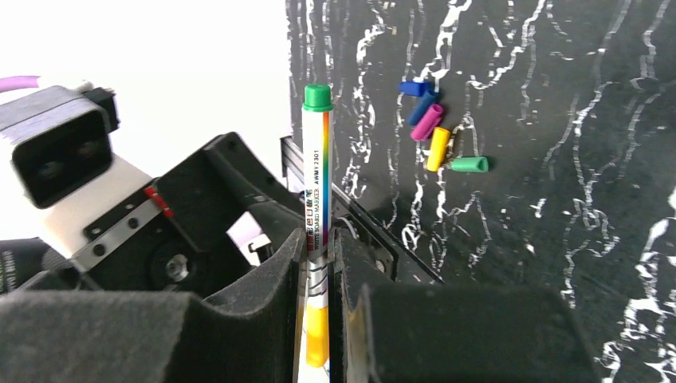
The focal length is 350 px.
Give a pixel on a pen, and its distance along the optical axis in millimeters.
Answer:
(316, 179), 129 millimeters

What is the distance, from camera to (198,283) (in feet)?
0.675

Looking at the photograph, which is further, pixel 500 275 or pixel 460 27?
pixel 500 275

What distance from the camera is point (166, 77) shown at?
571mm

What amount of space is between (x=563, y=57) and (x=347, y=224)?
343 millimetres

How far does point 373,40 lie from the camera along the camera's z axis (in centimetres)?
38.2

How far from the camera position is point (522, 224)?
0.265 m

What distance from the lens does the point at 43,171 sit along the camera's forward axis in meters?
0.149

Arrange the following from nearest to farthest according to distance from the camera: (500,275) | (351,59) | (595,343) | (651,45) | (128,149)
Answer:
(651,45), (595,343), (500,275), (351,59), (128,149)

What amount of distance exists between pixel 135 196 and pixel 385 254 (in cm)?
32.9

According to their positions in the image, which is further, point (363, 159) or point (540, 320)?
point (363, 159)

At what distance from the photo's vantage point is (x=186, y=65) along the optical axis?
57.5 cm

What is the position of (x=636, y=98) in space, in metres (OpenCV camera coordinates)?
(0.161, -0.052, 0.184)

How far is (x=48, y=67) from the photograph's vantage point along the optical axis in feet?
1.633

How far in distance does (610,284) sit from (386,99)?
26.3 centimetres

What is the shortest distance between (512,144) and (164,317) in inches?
10.75

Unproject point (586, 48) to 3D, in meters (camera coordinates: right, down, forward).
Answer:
(0.145, -0.086, 0.200)

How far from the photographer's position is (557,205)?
236 mm
